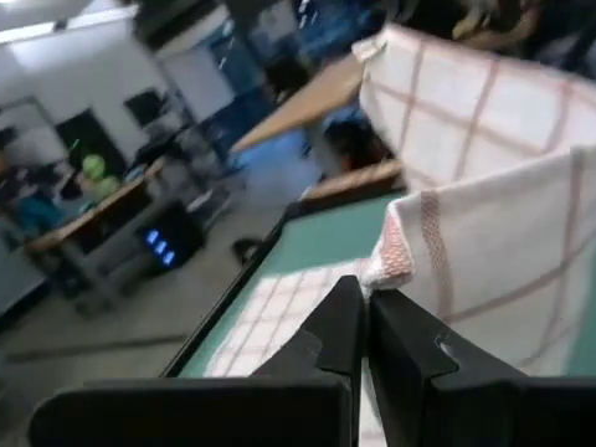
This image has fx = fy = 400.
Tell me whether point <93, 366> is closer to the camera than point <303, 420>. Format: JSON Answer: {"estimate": false}
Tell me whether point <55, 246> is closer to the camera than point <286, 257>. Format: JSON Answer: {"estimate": false}
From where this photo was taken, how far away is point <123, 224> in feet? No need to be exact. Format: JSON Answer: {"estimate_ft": 13}
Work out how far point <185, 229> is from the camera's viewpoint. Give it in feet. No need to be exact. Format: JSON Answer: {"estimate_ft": 14}
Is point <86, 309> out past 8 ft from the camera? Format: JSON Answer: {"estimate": true}
